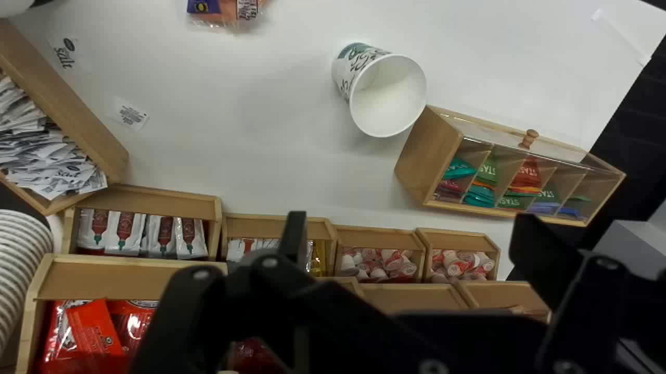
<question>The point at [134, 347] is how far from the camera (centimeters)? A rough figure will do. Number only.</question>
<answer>35</answer>
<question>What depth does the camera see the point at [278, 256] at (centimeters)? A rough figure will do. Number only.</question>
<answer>12</answer>
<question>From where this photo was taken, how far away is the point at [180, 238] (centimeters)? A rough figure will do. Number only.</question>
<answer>48</answer>
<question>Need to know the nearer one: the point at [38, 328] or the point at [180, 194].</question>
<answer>point at [38, 328]</answer>
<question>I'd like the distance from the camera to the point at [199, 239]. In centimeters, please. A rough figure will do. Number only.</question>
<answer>50</answer>
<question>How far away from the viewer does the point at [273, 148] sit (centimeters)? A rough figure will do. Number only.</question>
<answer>51</answer>
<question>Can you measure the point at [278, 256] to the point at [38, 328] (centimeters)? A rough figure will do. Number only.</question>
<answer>34</answer>
